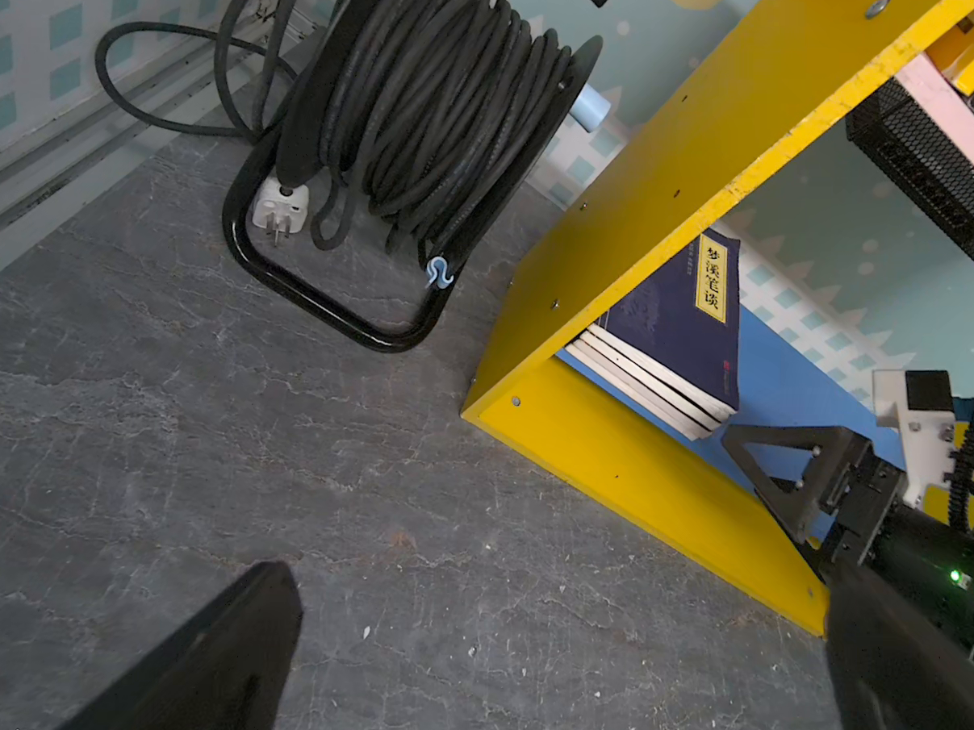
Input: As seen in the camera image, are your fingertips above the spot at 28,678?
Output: Yes.
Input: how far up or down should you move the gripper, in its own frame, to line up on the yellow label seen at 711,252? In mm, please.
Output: 102 down
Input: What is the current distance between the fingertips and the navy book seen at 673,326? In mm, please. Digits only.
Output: 325
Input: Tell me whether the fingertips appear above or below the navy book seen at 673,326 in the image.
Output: Below.
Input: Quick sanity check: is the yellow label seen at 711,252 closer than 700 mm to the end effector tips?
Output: Yes.
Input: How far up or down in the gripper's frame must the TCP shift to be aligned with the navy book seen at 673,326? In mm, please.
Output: 119 down
